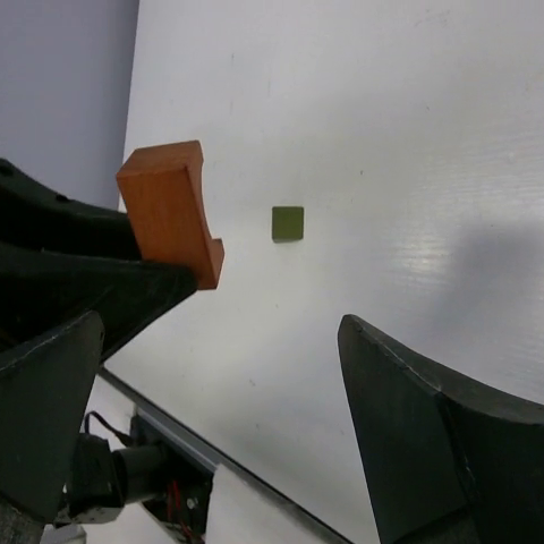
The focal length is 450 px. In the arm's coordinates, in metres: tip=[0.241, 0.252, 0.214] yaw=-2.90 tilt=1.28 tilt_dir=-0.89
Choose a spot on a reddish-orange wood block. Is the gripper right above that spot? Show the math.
Reddish-orange wood block: pixel (159, 180)
Spot straight below the gripper: (504, 335)
Offset right in the image ≈ -0.026 m
Offset up in the image ≈ 0.057 m
Image right, in the arm's axes = (cos(yaw), sin(yaw)) = (cos(-2.90), sin(-2.90)) = (-0.971, -0.239)
Image up, in the arm's axes = (-sin(yaw), cos(yaw)) = (0.239, -0.971)
Move = offset right × image right + offset up × image up = -0.026 × (-0.971, -0.239) + 0.057 × (0.239, -0.971) = (0.039, -0.049) m
Target = tip + move = (0.241, 0.252) + (0.039, -0.049) = (0.280, 0.203) m
Distance to move = √(0.039² + (-0.049)²) = 0.063 m
Lined up (within 0.02 m)? 0.063 ≥ 0.02, so no
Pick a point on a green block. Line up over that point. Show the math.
Green block: pixel (287, 218)
Spot straight below the gripper: (504, 335)
Offset right in the image ≈ -0.165 m
Offset up in the image ≈ 0.108 m
Image right, in the arm's axes = (cos(yaw), sin(yaw)) = (cos(-2.90), sin(-2.90)) = (-0.971, -0.239)
Image up, in the arm's axes = (-sin(yaw), cos(yaw)) = (0.239, -0.971)
Move = offset right × image right + offset up × image up = -0.165 × (-0.971, -0.239) + 0.108 × (0.239, -0.971) = (0.186, -0.065) m
Target = tip + move = (0.241, 0.252) + (0.186, -0.065) = (0.427, 0.187) m
Distance to move = √(0.186² + (-0.065)²) = 0.197 m
Lined up to begin with (within 0.02 m)? 0.197 ≥ 0.02, so no
